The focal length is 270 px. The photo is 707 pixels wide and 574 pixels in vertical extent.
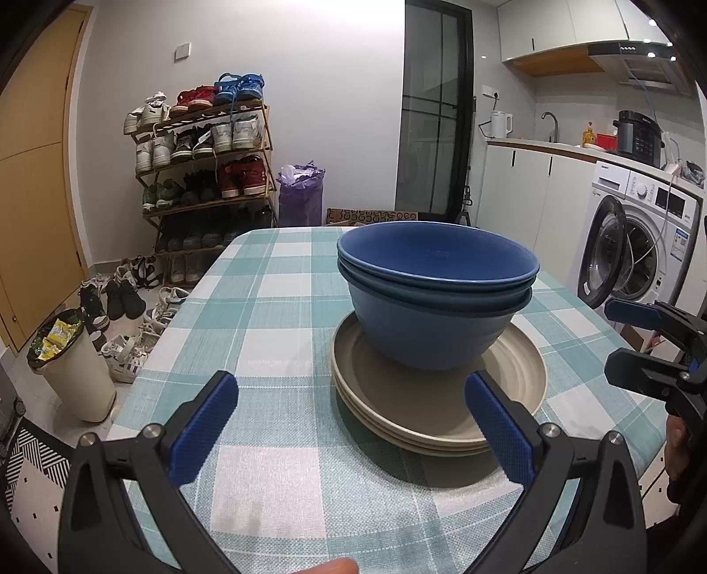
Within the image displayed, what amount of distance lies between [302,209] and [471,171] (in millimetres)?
1614

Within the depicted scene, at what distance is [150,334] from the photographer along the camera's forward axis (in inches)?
28.56

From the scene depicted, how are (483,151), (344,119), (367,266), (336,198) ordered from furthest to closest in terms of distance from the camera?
(483,151) → (336,198) → (344,119) → (367,266)

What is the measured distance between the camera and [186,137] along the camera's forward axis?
2.930ft

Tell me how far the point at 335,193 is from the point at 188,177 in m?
0.754

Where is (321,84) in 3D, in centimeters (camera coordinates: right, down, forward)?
(-14.4, -101.3, 102.3)

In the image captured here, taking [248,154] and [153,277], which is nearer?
[248,154]

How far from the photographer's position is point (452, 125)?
174.4cm

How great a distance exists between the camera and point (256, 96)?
32.63 inches

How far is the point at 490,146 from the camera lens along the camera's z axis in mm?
1758

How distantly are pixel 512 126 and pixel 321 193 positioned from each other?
1.869m

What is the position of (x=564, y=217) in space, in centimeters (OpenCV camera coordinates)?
(121.0, -42.9, 114.5)

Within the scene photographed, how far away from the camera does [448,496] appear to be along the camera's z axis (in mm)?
141

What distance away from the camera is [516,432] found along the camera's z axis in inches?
2.71

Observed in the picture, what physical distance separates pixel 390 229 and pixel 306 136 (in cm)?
115.4

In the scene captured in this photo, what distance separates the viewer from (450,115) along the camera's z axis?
170.0cm

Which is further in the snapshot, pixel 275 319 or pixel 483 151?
pixel 483 151

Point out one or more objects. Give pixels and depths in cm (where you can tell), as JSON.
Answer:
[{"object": "shoe rack", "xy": [199, 177], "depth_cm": 104.5}, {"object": "teal checked cloth", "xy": [274, 300], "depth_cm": 35.4}, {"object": "bin", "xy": [73, 371]}, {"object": "washing machine", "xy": [636, 247]}]
